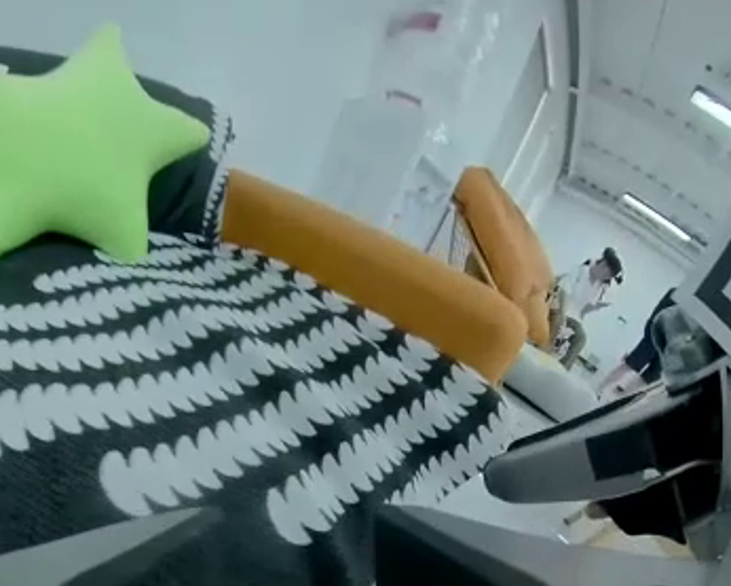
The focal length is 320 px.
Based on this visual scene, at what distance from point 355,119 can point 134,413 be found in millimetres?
973

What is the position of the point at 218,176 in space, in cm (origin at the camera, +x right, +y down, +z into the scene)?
(-28.6, -24.5, 60.3)

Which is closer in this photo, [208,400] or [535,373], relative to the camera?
[208,400]

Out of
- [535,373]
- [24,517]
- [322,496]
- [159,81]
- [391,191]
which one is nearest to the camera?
[24,517]

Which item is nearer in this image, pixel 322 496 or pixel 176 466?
pixel 176 466

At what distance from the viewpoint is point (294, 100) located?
2.618 feet

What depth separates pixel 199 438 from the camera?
195mm

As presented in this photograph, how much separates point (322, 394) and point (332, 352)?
3.21 inches

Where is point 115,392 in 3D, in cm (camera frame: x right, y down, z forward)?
(-18.5, 6.9, 18.5)

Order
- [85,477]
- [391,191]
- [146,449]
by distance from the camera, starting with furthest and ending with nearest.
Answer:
[391,191]
[146,449]
[85,477]

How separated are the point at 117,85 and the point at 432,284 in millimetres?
494

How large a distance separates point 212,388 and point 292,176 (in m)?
0.801

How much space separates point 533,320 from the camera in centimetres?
116.2

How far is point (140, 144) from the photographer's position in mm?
363

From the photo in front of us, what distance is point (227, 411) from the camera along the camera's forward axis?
0.232 meters

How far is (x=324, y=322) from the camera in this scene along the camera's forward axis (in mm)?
386

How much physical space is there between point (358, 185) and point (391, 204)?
0.125 meters

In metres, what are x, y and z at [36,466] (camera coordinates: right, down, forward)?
(-0.186, 0.093, 0.106)

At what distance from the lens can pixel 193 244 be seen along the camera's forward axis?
1.749ft

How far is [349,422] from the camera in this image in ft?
0.917

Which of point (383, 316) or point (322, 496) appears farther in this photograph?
point (383, 316)

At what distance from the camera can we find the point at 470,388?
35.7 centimetres

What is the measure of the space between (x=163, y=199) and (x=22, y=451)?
1.652 ft
